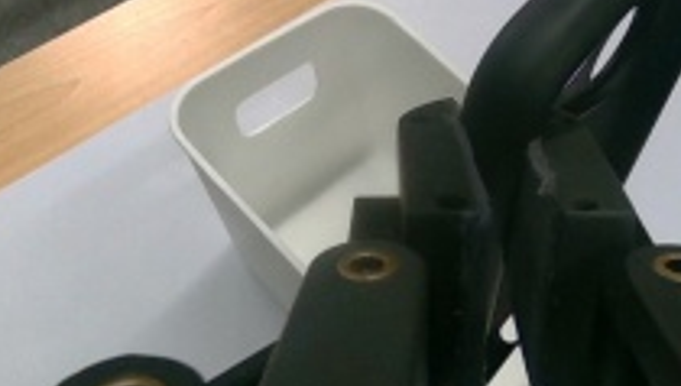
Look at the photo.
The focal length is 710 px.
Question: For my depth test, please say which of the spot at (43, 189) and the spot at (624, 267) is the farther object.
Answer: The spot at (43, 189)

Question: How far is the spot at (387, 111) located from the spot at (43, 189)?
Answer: 175 millimeters

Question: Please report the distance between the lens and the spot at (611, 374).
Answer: 82 millimeters

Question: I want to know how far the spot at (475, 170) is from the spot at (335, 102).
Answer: 233 millimeters

